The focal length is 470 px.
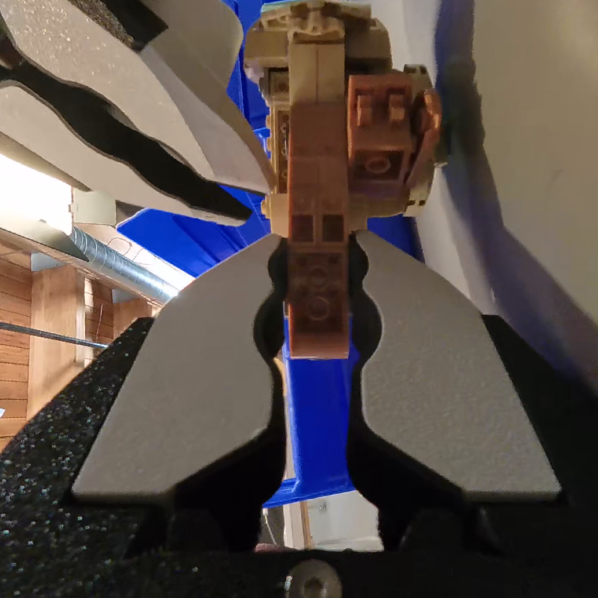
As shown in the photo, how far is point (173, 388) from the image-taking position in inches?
3.17

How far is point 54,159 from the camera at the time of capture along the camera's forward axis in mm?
162

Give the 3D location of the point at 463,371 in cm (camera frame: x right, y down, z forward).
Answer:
(2.9, 1.2, 8.1)

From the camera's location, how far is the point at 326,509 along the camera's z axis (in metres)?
2.807

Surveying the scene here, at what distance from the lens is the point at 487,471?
66 mm

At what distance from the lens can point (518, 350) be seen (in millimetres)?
85

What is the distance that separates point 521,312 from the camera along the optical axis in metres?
0.110

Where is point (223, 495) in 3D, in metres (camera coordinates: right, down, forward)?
(-0.011, 0.028, 0.071)

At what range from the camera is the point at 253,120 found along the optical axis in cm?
37.8

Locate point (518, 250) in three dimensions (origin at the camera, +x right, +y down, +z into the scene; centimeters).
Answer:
(5.0, -1.1, 10.4)

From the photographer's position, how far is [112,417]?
0.250 ft

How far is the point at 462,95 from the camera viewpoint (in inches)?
4.87
